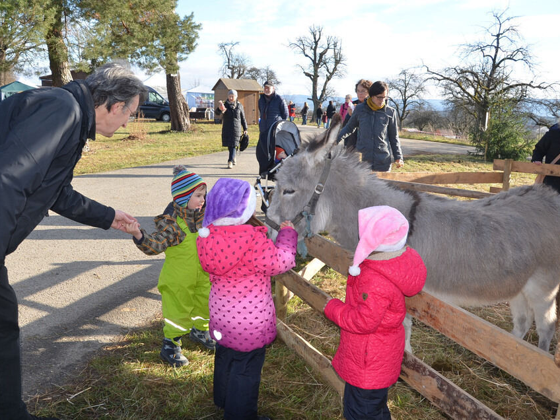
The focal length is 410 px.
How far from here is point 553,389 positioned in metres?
1.79

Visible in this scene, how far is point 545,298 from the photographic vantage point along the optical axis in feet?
12.2

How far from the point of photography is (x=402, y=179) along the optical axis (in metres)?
7.30

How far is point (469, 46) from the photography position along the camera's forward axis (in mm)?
31400

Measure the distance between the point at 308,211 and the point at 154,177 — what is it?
347 inches

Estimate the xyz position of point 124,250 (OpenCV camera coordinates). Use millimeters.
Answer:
(-2449, 638, 6290)

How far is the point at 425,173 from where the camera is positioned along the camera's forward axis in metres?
7.47

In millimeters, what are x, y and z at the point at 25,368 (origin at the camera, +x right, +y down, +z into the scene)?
(-2207, 1376, 3432)

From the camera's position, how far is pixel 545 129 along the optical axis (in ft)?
86.2

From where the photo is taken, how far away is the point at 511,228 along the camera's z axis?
3.40m

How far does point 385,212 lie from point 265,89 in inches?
302

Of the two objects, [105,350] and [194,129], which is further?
[194,129]

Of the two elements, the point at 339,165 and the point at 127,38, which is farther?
the point at 127,38

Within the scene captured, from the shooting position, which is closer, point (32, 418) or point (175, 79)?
point (32, 418)

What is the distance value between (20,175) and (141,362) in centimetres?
240

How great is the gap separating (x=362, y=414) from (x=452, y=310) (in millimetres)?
854

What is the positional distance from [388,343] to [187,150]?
15.6m

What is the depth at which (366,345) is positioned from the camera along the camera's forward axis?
2382 mm

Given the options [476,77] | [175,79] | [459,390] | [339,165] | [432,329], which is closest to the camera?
[459,390]

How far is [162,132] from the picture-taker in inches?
903

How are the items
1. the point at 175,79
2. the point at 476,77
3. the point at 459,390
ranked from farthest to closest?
the point at 476,77, the point at 175,79, the point at 459,390

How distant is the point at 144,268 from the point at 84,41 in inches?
477

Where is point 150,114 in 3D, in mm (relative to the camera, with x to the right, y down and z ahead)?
(-10948, -8040, 33762)
